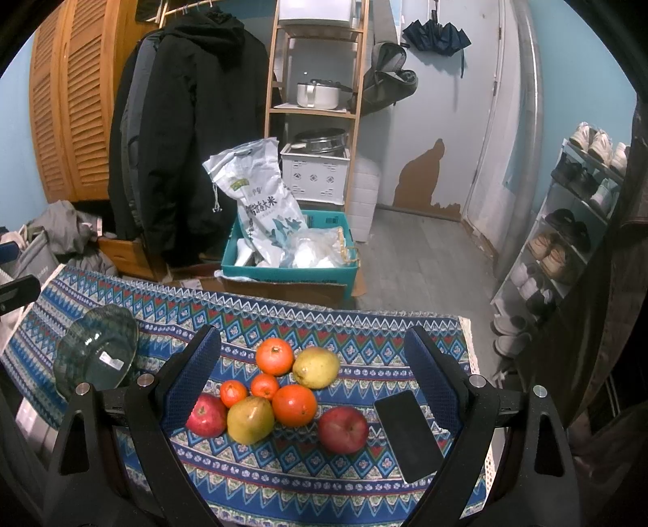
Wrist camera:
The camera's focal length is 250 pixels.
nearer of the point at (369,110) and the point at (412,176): The point at (369,110)
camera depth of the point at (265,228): 648mm
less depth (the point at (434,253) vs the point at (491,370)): The point at (491,370)
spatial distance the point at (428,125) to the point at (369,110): 807mm
